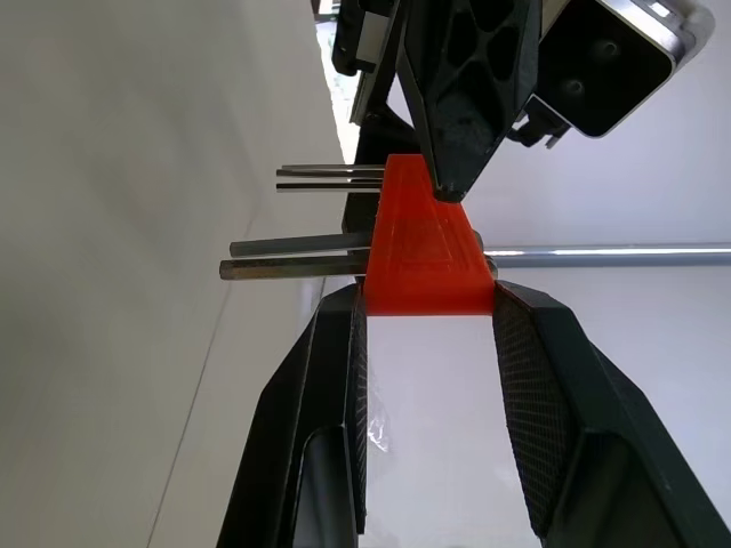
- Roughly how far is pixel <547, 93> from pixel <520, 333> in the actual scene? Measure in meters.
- They're about 0.104 meters apart.
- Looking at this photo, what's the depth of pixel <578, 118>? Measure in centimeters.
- Its depth is about 15.0 centimeters.
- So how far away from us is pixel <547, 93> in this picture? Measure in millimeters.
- Somewhere near 148 millimeters.
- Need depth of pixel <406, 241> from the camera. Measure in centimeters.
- 10.9 centimeters, roughly.
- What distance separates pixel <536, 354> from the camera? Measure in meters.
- Its depth is about 0.071 meters.
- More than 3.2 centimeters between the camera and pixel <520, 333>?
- yes
